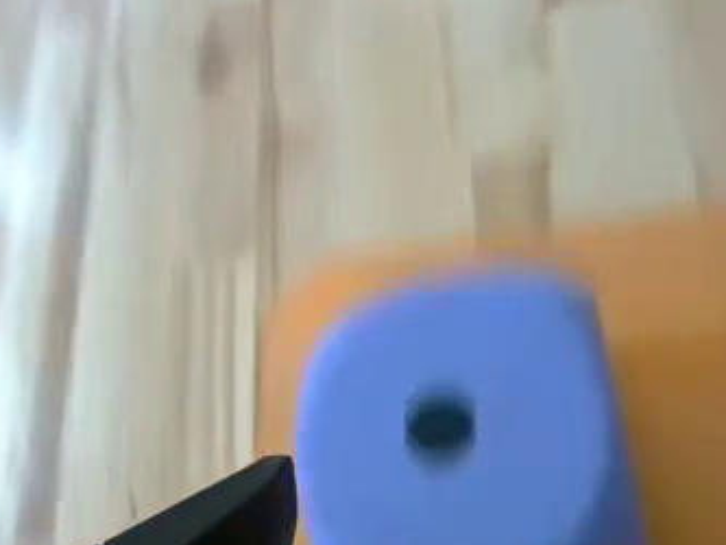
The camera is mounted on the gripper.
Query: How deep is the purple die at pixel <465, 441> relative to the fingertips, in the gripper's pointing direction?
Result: ~5.3 centimeters
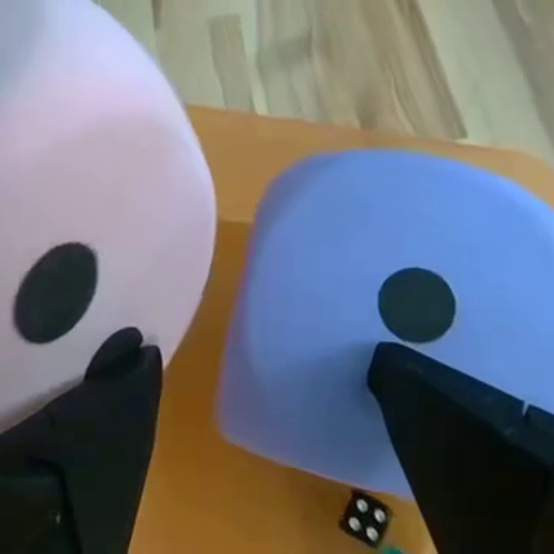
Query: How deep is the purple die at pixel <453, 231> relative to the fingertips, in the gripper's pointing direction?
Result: ~0.8 centimeters
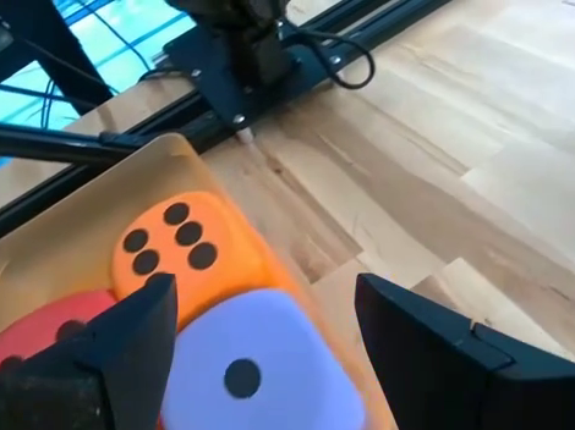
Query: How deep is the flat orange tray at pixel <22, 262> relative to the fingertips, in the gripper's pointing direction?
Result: ~18.8 centimeters
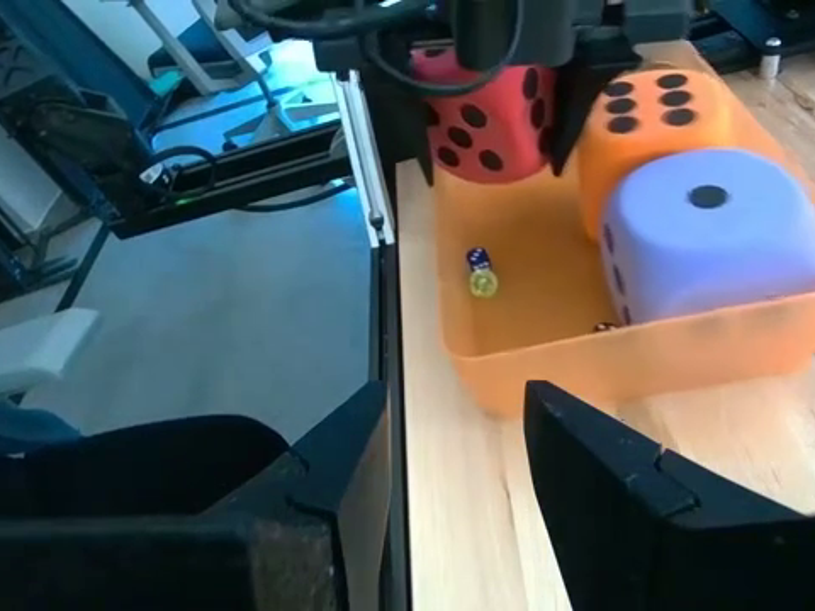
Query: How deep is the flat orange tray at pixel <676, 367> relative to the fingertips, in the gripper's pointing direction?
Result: ~13.2 centimeters
